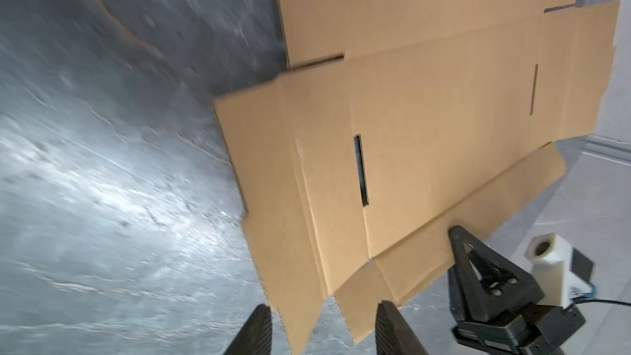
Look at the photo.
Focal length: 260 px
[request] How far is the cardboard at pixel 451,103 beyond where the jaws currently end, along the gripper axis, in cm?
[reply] approximately 17.6 centimetres
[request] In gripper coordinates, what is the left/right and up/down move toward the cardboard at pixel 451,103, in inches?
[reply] right 4.5 inches, then up 1.3 inches
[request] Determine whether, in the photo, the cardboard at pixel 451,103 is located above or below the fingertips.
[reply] above
